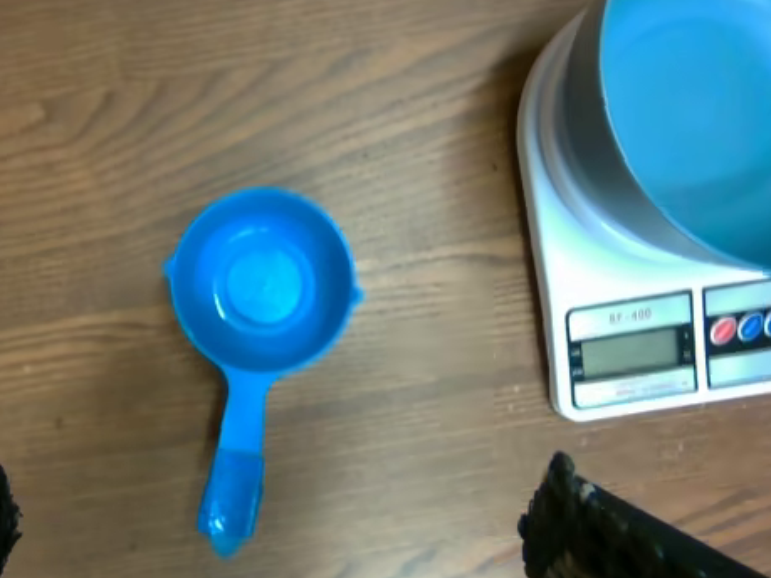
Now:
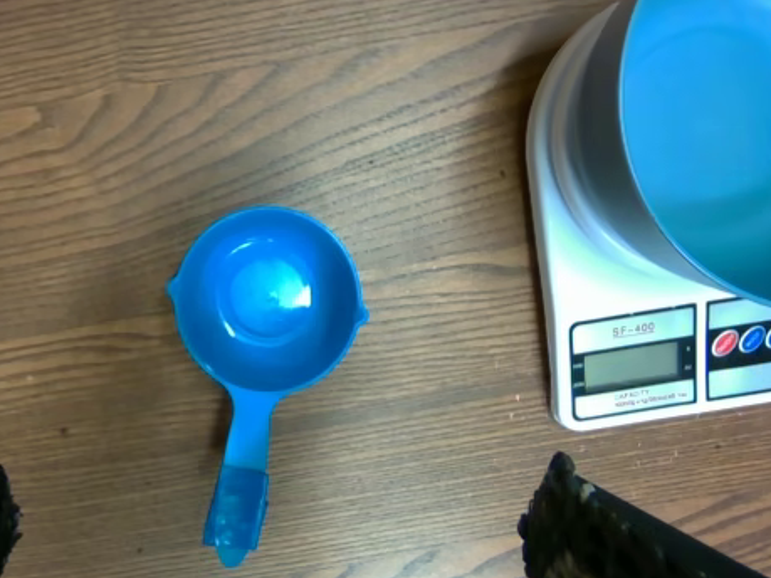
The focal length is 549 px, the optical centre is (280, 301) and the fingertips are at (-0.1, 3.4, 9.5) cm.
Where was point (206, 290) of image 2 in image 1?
[201, 275]
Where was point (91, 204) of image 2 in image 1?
[92, 196]
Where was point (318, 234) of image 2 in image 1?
[311, 215]
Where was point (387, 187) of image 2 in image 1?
[381, 179]
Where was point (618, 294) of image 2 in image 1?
[614, 280]
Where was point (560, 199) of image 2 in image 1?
[552, 187]
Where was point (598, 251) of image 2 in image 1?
[593, 238]
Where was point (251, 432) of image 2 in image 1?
[245, 415]
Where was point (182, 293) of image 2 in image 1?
[177, 277]
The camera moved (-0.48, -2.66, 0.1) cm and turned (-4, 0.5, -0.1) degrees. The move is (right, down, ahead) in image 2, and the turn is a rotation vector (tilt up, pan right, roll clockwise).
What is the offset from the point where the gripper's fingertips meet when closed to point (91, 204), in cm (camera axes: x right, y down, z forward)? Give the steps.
Match in image 1: (92, 196)
Lens distortion: small
Without the rotation = (92, 196) rotated by (4, -0.5, 0.1) degrees = (84, 155)
Shift in y = 155 − 204 = -49 px
Pixels from centre = 155 − 301 = -146 px
Depth = (focal length × move down − pixels from centre × move ahead) / shift = (549 × (-2.66) − (-146) × 0.1) / (-49) = (-1460.34 − (-14.6)) / (-49) = -1445.74 / (-49) = 29.5 cm
Right of the camera = (x − centre x) × depth / focal length = (91 − 280) × 29.5 / 549 = -10.2 cm
Down from the camera = (y − centre y) × depth / focal length = (204 − 301) × 29.5 / 549 = -5.2 cm
From the fingertips = (right, down, depth) − fingertips = (-10.2, -5.2, 29.5) − (-0.1, 3.4, 9.5) = (-10.1, -8.6, 20.0) cm
Between the fingers? no
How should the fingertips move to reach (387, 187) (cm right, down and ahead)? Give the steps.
Match in image 1: (381, 179)
Lens distortion: small
Without the rotation = (381, 179) rotated by (4, -0.5, 0.1) degrees = (378, 138)
Shift in y = 138 − 187 = -49 px
Pixels from centre = 138 − 301 = -163 px
Depth = (focal length × move down − pixels from centre × move ahead) / shift = (549 × (-2.66) − (-163) × 0.1) / (-49) = (-1460.34 − (-16.3)) / (-49) = -1444.04 / (-49) = 29.5 cm
Right of the camera = (x − centre x) × depth / focal length = (387 − 280) × 29.5 / 549 = 5.7 cm
Down from the camera = (y − centre y) × depth / focal length = (187 − 301) × 29.5 / 549 = -6.1 cm
From the fingertips = (right, down, depth) − fingertips = (5.7, -6.1, 29.5) − (-0.1, 3.4, 9.5) = (5.8, -9.5, 20.0) cm
Between the fingers? no
